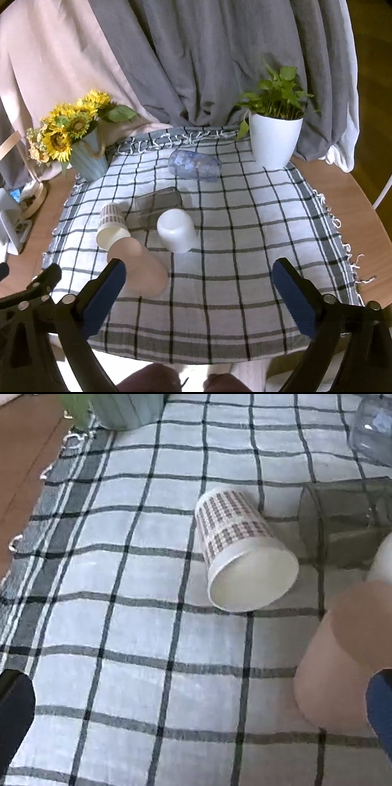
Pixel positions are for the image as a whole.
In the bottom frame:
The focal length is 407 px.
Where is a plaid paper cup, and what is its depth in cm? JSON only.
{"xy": [244, 551], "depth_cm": 29.1}
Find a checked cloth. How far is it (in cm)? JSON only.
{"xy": [153, 703], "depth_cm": 29.7}
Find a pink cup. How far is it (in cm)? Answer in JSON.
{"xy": [357, 657], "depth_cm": 19.7}
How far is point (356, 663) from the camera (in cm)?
19.5
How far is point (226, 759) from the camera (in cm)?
26.5
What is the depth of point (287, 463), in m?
0.446
